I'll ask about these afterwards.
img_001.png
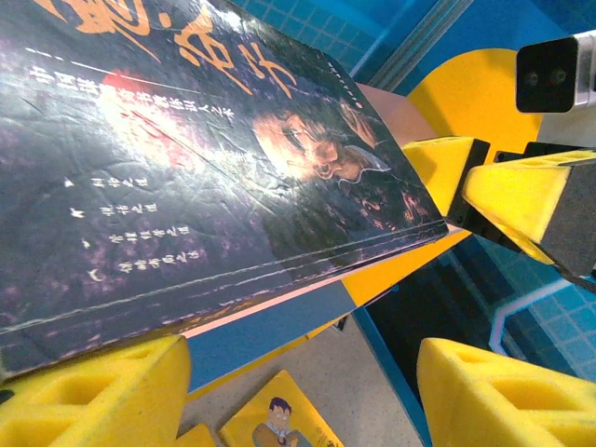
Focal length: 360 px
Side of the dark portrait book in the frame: left.
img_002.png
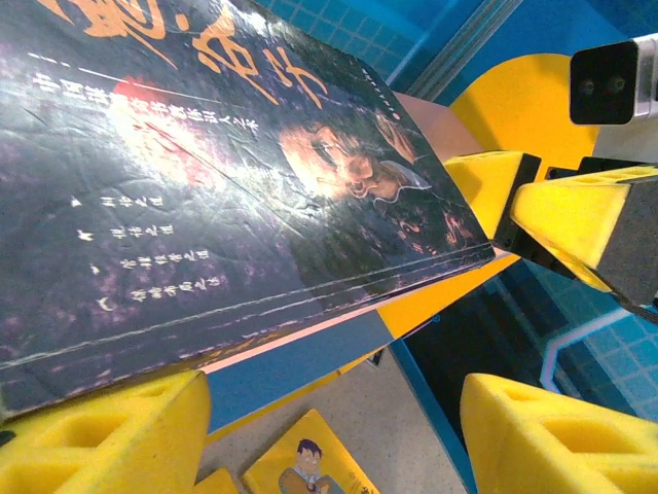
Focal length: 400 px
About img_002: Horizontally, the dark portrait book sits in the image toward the left.
